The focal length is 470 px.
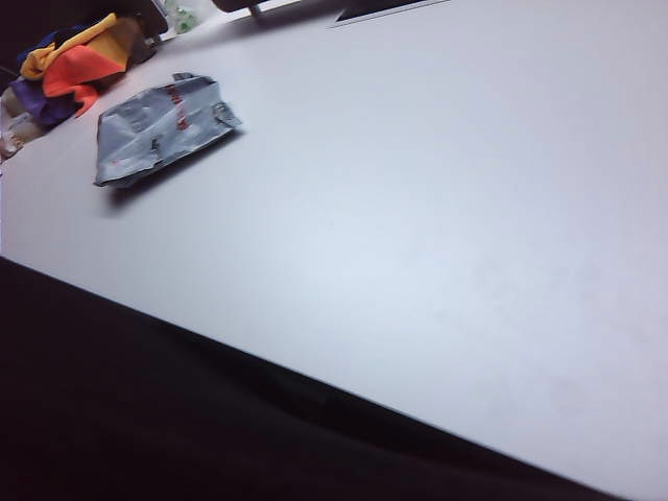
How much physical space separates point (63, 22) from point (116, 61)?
320mm

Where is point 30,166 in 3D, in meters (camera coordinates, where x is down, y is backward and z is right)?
(-0.178, -1.028, -0.667)

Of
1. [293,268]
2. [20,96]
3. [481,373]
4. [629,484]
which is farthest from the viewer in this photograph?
[20,96]

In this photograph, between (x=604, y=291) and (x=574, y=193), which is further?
(x=574, y=193)

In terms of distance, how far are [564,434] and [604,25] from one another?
0.411 m

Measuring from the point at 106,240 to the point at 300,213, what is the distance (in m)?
0.295

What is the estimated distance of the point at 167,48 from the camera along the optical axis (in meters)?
1.215

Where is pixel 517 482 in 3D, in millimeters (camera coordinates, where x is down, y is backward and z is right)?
(116, -236, 88)

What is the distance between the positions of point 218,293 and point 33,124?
3.509 ft

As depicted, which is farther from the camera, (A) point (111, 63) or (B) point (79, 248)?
(A) point (111, 63)

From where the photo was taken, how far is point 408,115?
505 millimetres

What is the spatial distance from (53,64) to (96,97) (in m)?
0.115

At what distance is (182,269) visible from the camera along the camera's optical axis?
1.601 feet

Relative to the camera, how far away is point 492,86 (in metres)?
0.475

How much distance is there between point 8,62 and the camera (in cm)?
157.6

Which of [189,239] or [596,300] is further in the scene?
[189,239]

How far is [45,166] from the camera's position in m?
0.972

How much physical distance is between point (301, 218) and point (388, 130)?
13.6cm

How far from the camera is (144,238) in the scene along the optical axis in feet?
1.869

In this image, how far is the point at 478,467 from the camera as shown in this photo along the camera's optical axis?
0.822 ft

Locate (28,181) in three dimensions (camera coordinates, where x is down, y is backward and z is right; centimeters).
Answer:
(-13.6, -95.3, -62.2)

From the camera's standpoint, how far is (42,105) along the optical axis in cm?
117.2

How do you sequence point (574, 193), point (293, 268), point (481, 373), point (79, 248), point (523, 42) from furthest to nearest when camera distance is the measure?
1. point (79, 248)
2. point (523, 42)
3. point (293, 268)
4. point (574, 193)
5. point (481, 373)
